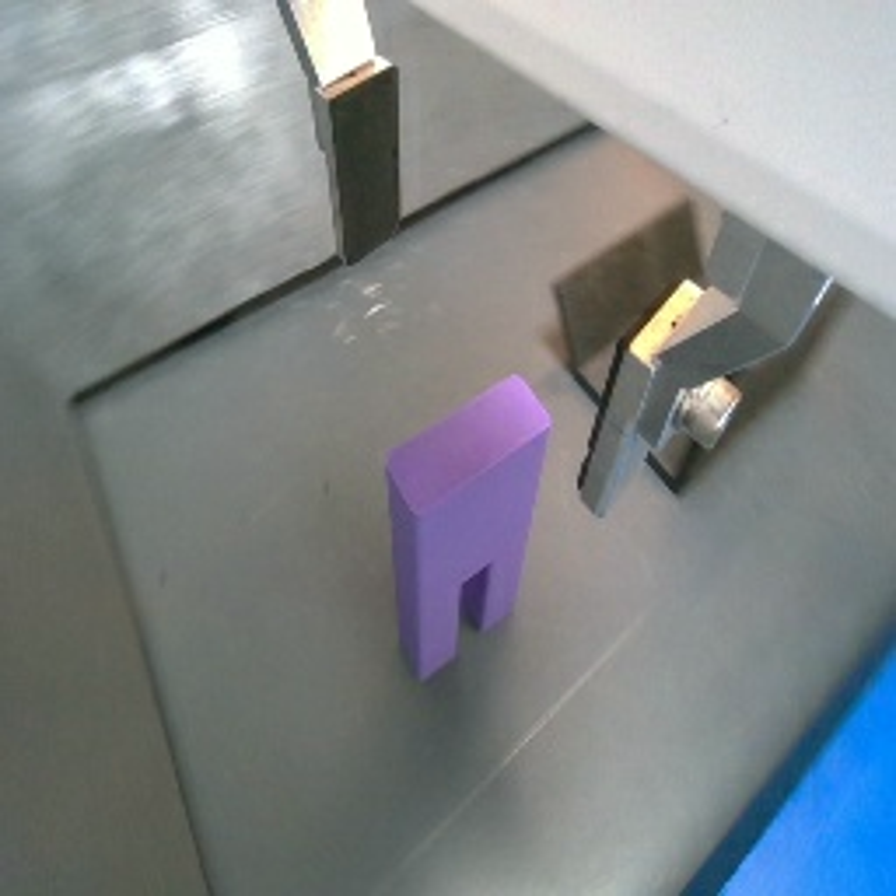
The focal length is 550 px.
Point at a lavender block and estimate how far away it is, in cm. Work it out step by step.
Position in the image: (470, 519)
Opposite edges: (421, 677), (479, 396)
Size in pixels = sqrt((479 - 421)^2 + (677 - 396)^2) = 287 px
True size ≈ 10.3 cm
Distance from the camera = focal length * true size / size in pixels = 550 * 10.3 / 287 = 19.7 cm
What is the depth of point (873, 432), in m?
0.309
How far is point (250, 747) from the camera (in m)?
0.226
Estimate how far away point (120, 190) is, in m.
0.309
